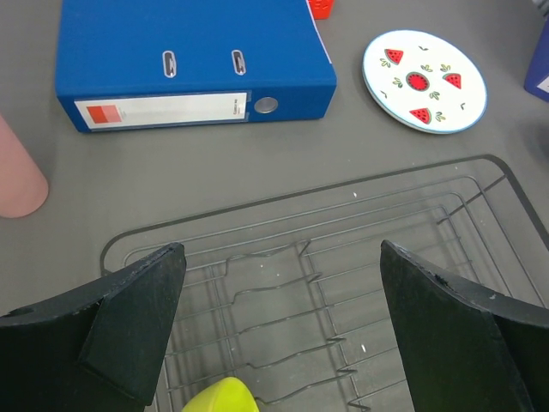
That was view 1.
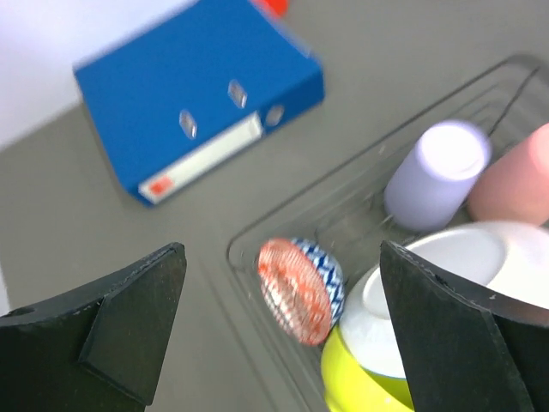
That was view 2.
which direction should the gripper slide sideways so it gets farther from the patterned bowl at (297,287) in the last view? Left.
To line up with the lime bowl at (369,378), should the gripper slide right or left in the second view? Right.
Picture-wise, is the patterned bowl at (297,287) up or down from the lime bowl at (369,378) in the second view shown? Up.
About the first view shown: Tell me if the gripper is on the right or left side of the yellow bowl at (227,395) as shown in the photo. Right.
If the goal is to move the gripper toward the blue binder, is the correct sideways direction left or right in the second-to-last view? Left.
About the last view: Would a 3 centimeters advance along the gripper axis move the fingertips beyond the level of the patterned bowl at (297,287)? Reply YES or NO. NO.
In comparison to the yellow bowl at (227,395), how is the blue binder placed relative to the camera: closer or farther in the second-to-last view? Farther.
